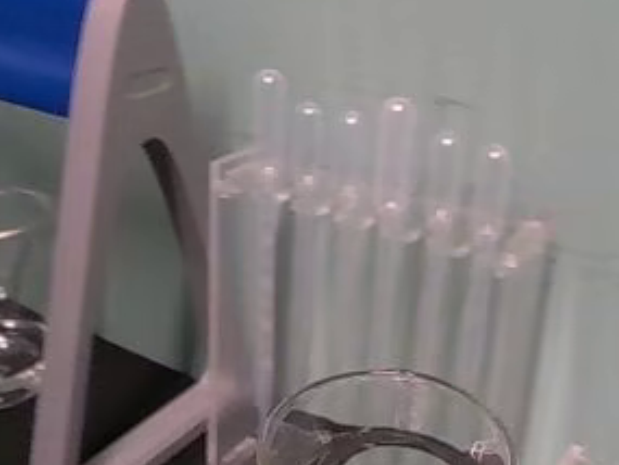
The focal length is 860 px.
Please report the distance between the lens and the spot at pixel x=222, y=53.
around 0.48 m
Let me know the depth of the spot at pixel x=548, y=285.
around 0.41 m
Looking at this photo, what's the depth of the spot at pixel x=537, y=124?
around 0.39 m
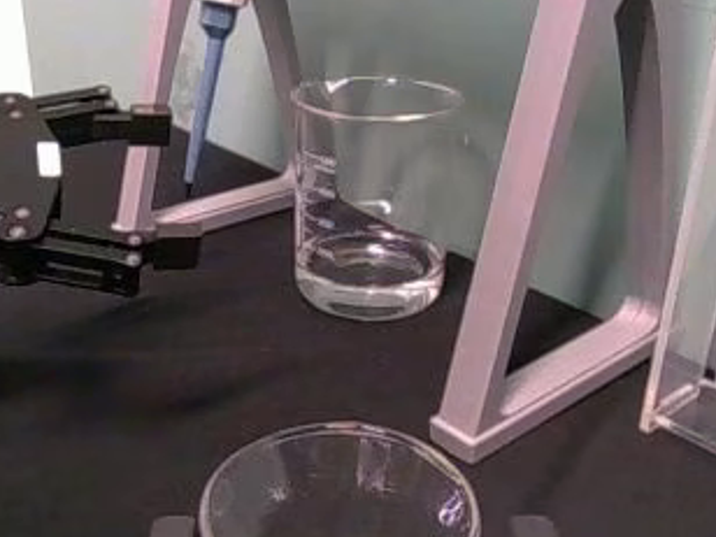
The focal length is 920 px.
Please report the distance between the lens and the spot at pixel x=696, y=233.
around 0.39 m
Let me know the depth of the spot at pixel x=703, y=331.
around 0.43 m
Looking at this photo, what's the depth of the spot at pixel x=410, y=68?
around 0.59 m
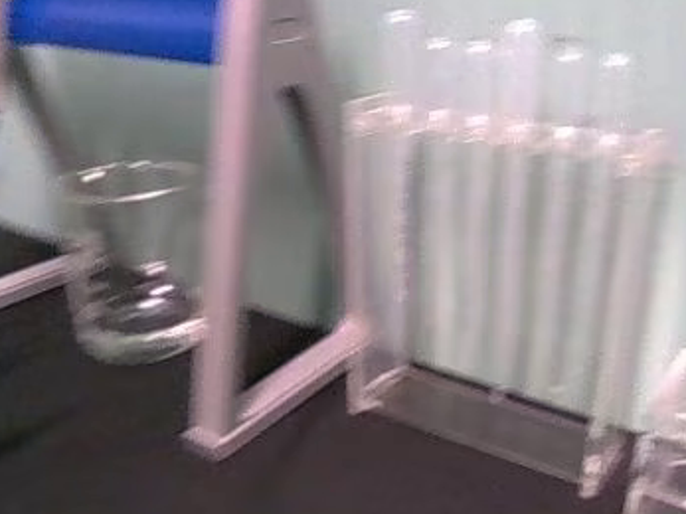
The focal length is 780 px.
Please report the distance between the lens and the spot at pixel x=647, y=319.
around 0.42 m
Let me know the depth of the spot at pixel x=113, y=297.
around 0.52 m
Looking at this photo, what's the depth of the spot at pixel x=265, y=250?
around 0.59 m
